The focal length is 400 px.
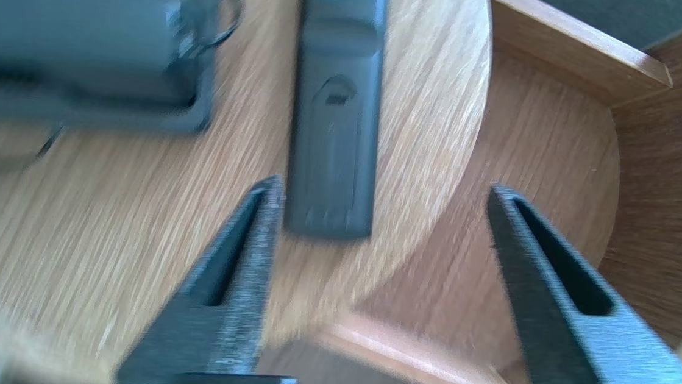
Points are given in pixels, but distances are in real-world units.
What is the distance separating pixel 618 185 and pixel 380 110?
238 mm

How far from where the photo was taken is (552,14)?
0.28 metres

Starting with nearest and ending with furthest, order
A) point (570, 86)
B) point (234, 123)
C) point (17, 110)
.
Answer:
point (17, 110) → point (234, 123) → point (570, 86)

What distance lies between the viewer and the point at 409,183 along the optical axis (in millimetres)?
231

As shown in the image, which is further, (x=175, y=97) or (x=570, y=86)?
(x=570, y=86)

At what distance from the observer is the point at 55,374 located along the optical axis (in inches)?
8.75

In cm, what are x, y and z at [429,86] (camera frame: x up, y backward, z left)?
(6.2, -23.5, -5.3)

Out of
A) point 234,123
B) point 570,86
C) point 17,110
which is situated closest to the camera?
point 17,110

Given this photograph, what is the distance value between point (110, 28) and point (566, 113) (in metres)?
0.33

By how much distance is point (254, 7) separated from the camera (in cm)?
23.6

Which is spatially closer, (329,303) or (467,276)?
(329,303)

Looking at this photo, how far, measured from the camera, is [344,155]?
0.686 feet

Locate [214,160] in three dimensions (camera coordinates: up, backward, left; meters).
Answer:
(0.018, -0.232, 0.073)

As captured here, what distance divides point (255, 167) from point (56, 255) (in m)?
0.12

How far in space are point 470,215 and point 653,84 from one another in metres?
0.17

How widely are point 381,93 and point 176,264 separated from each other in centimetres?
15.6

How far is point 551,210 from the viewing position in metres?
0.33

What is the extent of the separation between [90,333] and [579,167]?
377 millimetres

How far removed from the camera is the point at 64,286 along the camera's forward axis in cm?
22.8

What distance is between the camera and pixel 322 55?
20.9cm

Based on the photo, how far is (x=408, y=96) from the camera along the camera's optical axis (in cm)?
23.5

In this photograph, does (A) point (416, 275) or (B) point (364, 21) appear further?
(A) point (416, 275)

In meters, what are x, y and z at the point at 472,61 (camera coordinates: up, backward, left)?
(0.078, -0.234, -0.078)
